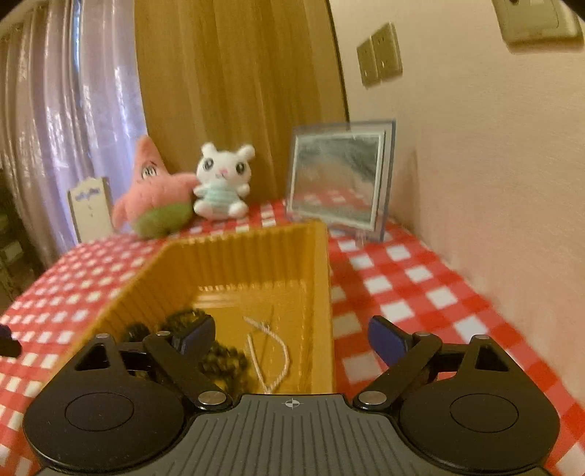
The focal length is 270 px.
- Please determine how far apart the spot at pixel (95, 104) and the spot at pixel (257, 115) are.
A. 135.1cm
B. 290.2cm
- A.
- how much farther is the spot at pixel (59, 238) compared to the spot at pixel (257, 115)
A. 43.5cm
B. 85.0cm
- B.
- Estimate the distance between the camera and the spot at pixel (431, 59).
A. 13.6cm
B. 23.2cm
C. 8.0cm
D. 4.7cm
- B.
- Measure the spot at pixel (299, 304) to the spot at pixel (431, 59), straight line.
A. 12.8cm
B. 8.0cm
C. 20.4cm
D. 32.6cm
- D.
